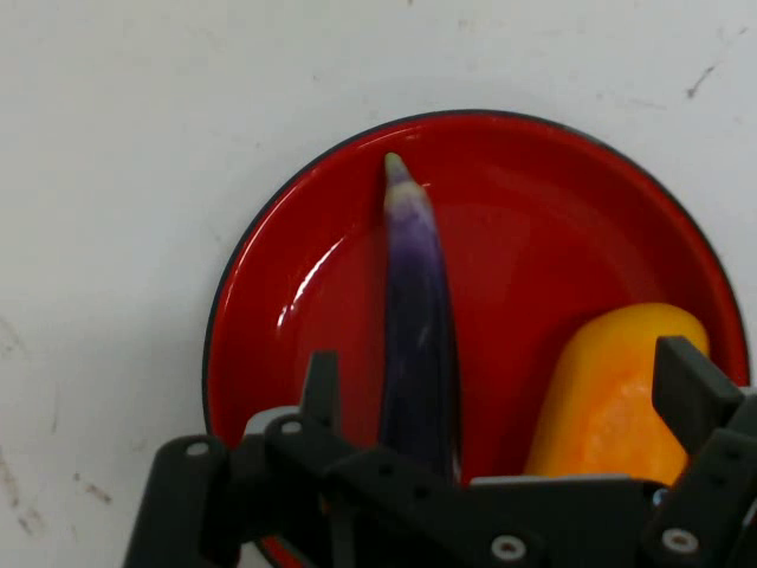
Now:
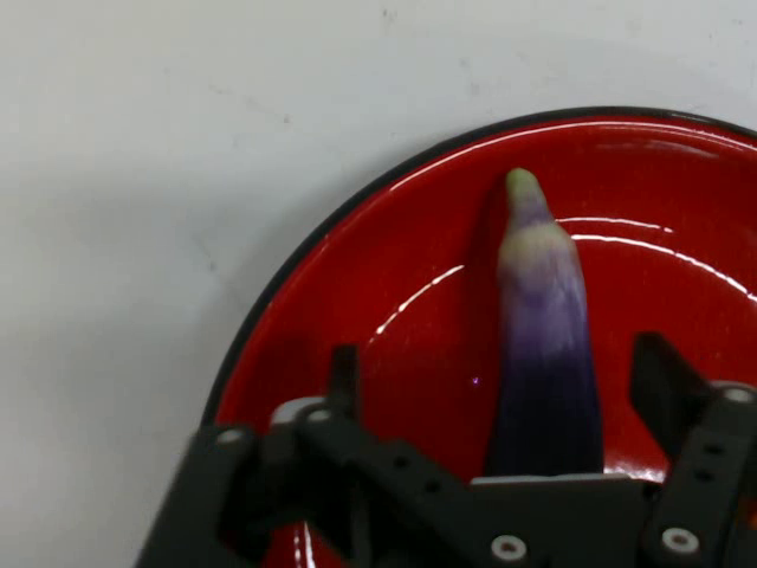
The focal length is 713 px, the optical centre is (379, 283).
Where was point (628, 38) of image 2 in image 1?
[488, 59]
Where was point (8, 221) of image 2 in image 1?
[123, 194]
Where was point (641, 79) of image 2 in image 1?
[497, 82]
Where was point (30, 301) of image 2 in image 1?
[136, 237]
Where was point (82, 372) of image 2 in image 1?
[167, 275]
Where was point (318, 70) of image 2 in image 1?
[300, 94]
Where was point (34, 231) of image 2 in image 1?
[138, 198]
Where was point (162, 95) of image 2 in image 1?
[209, 116]
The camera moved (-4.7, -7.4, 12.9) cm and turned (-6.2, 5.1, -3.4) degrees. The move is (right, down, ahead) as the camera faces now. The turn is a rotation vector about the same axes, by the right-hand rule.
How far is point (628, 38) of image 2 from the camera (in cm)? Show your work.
Match in image 1: (488, 59)
Lens distortion: small
Corrected for the turn = (488, 59) rotated by (6.2, -5.1, 3.4) degrees = (443, -21)
Disparity in x = 443 - 628 = -185 px
Pixels from centre = 443 - 379 = 64 px
Depth = (focal length × move right - pixels from centre × move ahead) / disparity = (713 × (-4.7) - 64 × 12.9) / (-185) = (-3351.1 - 825.6) / (-185) = -4176.7 / (-185) = 22.6 cm
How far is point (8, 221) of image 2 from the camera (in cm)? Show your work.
Match in image 1: (123, 194)
Lens distortion: small
Corrected for the turn = (123, 194) rotated by (6.2, -5.1, 3.4) degrees = (51, 91)
Disparity in y = 91 - 221 = -130 px
Pixels from centre = 91 - 283 = -192 px
Depth = (focal length × move down - pixels from centre × move ahead) / disparity = (713 × (-7.4) - (-192) × 12.9) / (-130) = (-5276.2 - (-2476.8)) / (-130) = -2799.4 / (-130) = 21.5 cm
